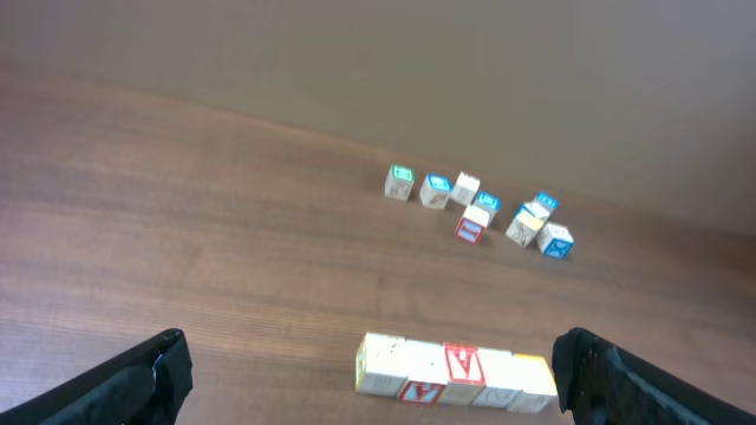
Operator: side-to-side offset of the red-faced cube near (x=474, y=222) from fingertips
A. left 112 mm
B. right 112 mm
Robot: B
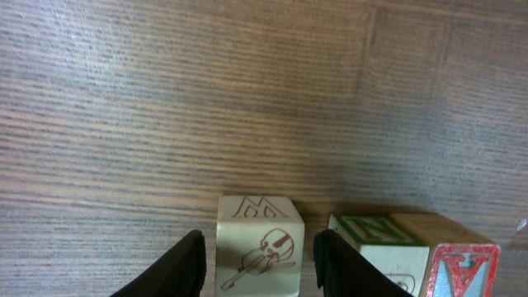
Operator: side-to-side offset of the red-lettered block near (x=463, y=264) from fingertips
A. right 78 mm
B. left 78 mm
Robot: A
